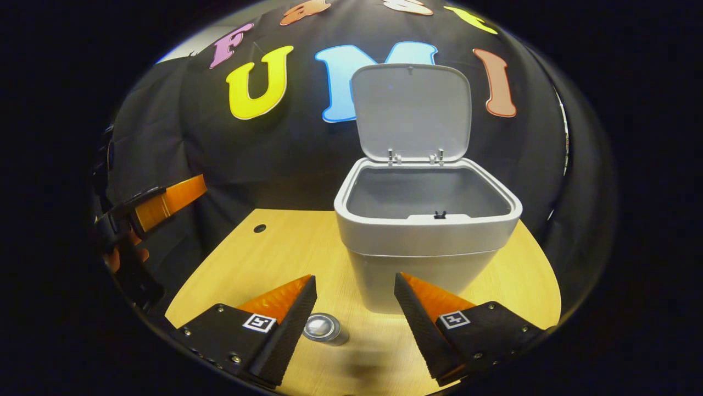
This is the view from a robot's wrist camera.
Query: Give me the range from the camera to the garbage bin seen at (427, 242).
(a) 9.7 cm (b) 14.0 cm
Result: (b)
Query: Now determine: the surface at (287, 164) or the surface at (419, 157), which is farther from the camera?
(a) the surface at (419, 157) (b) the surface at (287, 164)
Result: (b)
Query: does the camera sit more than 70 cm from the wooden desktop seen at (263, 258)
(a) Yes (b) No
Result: (b)
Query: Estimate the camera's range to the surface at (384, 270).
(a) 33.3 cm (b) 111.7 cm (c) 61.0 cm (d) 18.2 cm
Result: (d)
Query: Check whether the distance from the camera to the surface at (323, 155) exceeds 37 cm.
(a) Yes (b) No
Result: (a)
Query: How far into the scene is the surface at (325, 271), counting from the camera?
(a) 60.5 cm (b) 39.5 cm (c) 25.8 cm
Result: (b)
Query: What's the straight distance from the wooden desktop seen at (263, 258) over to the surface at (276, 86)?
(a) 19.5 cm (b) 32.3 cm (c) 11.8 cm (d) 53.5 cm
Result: (d)
